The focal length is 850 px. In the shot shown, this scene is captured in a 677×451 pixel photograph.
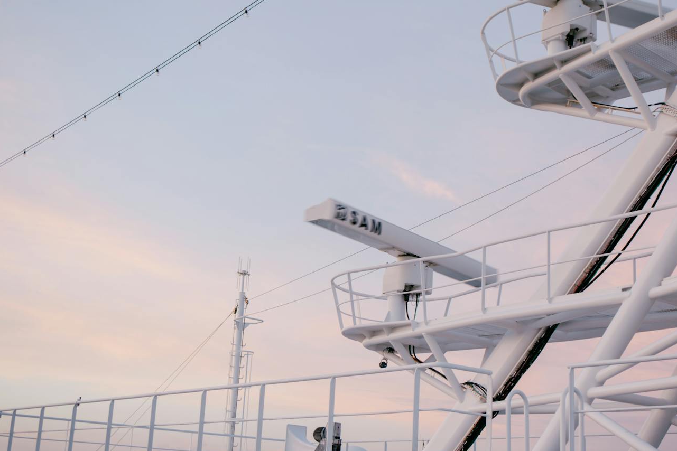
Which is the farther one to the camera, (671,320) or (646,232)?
(646,232)

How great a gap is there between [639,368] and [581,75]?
26.9 ft

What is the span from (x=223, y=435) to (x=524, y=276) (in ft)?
18.9

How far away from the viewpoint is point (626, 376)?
2129cm

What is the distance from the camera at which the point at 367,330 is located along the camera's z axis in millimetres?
17218

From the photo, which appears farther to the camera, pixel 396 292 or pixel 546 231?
pixel 396 292

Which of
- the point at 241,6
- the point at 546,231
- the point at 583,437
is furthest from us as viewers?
the point at 241,6

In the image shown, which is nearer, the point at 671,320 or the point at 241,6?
the point at 671,320

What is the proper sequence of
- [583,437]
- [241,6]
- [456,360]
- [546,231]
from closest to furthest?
[583,437], [546,231], [241,6], [456,360]

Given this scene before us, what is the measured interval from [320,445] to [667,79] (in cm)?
857

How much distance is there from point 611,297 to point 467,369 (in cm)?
343

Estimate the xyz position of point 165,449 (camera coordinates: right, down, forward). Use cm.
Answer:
(-262, 341, 1327)

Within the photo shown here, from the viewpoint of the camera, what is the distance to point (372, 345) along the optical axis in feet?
57.2

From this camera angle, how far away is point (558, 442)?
11.1 meters

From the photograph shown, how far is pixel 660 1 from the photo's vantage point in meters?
12.5

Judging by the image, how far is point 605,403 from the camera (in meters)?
13.7

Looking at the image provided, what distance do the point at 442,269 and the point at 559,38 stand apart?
19.3 feet

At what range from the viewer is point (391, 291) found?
17.0 meters

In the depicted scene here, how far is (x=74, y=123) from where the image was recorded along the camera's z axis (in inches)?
900

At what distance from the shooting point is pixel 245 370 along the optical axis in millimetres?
32990

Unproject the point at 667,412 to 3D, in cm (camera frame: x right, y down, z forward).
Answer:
(516, 294, 1307)

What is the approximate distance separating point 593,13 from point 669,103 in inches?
79.4

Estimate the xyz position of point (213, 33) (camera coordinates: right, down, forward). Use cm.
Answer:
(-287, -442, 1957)
